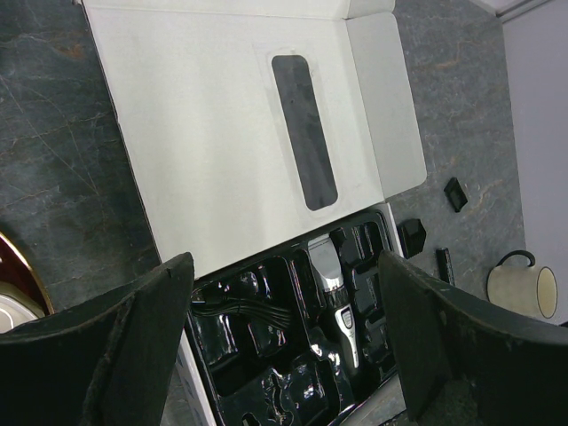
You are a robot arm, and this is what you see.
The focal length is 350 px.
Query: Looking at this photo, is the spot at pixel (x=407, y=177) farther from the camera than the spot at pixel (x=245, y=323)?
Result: Yep
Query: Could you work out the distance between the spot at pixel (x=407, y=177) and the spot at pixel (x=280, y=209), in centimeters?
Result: roughly 15.3 cm
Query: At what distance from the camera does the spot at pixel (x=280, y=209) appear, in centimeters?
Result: It's roughly 32.3 cm from the lens.
